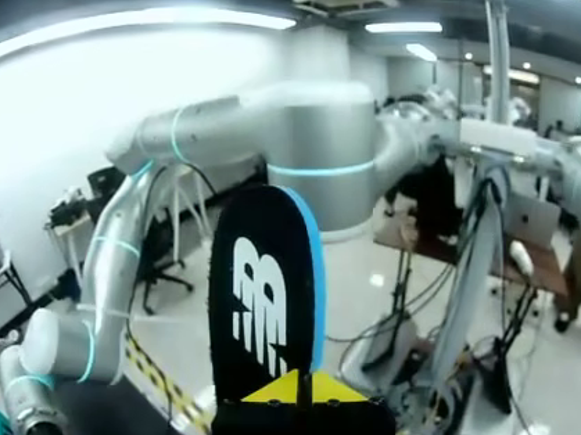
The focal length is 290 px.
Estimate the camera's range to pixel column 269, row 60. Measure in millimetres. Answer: Approximately 4089 mm.
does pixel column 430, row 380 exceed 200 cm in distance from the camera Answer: nope
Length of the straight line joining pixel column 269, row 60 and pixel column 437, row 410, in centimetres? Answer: Straight line: 464.8 cm.
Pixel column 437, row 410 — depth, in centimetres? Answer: The camera is 86.3 cm from pixel column 437, row 410.
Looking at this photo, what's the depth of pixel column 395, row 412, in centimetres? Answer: Roughly 94.4 cm.
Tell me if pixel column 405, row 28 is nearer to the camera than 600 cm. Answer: yep
